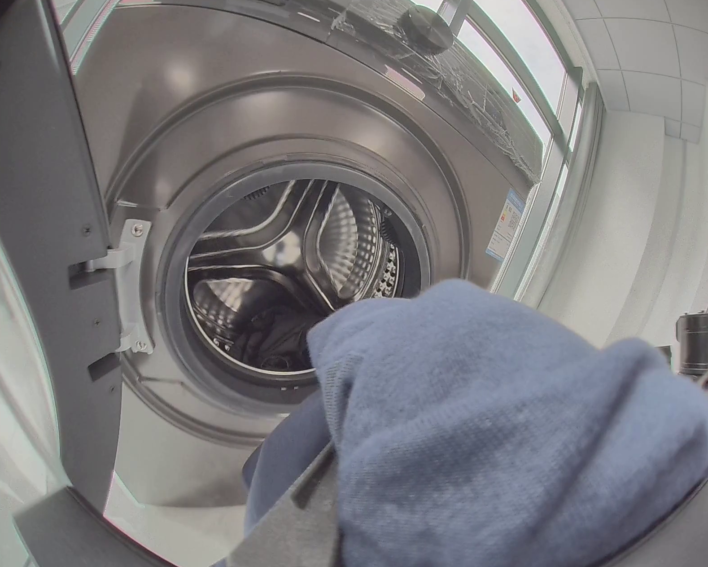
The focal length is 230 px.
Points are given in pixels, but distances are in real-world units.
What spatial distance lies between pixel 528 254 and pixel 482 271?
1.792 metres

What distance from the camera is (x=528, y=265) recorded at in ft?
5.547

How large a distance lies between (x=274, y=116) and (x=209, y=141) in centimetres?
5.6

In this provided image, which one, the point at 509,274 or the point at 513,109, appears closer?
the point at 513,109

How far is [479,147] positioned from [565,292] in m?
2.261

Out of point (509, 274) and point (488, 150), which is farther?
point (509, 274)

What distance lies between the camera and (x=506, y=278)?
1.698m

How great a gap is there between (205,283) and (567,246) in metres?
2.510

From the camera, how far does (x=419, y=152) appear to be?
0.225m

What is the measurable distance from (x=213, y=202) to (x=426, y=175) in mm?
212

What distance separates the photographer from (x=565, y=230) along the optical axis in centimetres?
149.1

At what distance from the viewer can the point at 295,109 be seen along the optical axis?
0.560 ft

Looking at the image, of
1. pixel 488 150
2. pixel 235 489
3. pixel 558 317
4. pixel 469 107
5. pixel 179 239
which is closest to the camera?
pixel 179 239

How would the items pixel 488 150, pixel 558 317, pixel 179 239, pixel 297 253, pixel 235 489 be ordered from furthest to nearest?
1. pixel 558 317
2. pixel 297 253
3. pixel 235 489
4. pixel 488 150
5. pixel 179 239

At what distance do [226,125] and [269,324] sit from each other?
34.1 cm

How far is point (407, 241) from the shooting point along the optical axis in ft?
0.902

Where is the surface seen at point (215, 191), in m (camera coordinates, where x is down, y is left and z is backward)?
(-0.075, 0.113, -0.172)

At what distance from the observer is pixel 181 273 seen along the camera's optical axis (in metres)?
0.183

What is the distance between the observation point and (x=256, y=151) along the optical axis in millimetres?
175

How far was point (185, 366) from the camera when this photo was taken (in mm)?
211

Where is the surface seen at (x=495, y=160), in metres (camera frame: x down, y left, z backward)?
(-0.169, -0.182, -0.257)

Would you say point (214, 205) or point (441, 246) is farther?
point (441, 246)

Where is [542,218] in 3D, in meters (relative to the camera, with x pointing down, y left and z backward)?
(-0.581, -1.556, -1.549)
